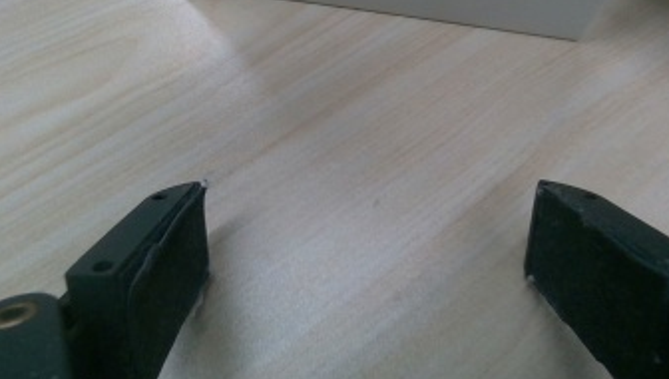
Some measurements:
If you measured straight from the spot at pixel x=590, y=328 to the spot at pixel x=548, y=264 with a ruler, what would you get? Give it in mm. 14
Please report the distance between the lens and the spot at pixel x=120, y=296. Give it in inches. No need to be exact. 2
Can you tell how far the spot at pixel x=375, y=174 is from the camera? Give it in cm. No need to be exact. 12
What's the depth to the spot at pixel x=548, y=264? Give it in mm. 86
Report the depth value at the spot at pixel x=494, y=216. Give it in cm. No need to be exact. 12
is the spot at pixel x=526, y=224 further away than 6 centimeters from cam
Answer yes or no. yes
